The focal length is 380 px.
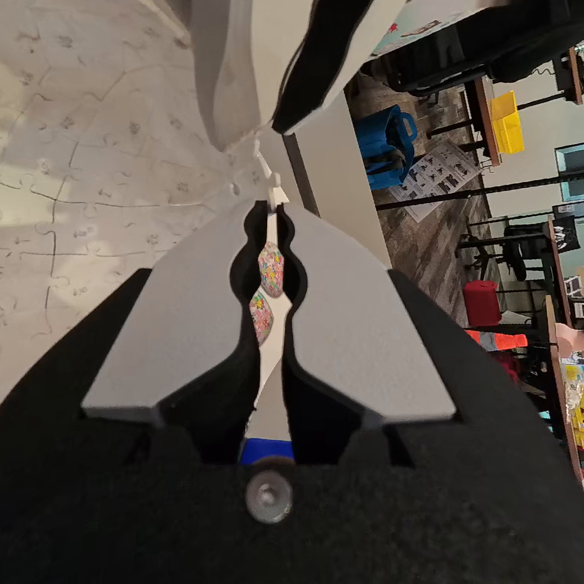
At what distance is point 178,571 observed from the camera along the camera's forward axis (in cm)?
4.8

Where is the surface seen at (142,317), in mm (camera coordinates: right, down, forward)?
(-32, 5, 80)

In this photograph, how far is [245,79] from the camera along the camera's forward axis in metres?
0.084

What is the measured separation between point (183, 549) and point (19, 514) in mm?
24

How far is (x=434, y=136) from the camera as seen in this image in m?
3.893

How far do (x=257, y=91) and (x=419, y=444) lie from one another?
8.2 centimetres

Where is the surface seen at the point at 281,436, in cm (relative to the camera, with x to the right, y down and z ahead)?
(-0.9, 10.6, 30.8)

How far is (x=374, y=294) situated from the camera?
3.50 inches

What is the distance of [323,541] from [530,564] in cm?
2.4

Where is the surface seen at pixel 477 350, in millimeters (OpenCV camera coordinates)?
(36, 11, 79)

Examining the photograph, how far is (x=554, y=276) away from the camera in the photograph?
11.978 ft

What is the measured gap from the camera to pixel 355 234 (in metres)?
0.449

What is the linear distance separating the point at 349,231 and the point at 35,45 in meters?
0.361

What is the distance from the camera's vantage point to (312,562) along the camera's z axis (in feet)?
0.161

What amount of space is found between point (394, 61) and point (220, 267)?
5.720ft

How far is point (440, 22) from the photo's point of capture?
12.77 inches

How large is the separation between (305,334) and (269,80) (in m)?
0.063

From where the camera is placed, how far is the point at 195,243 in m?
0.100
